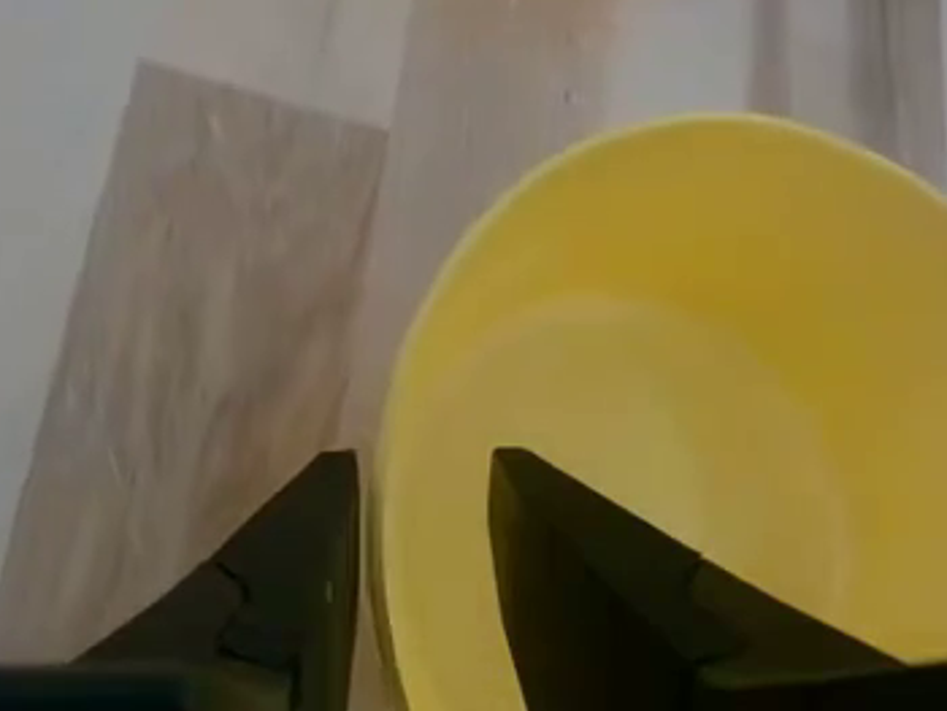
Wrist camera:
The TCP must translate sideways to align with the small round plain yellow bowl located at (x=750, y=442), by 61 mm to the right.
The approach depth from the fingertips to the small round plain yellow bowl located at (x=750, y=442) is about 45 mm.
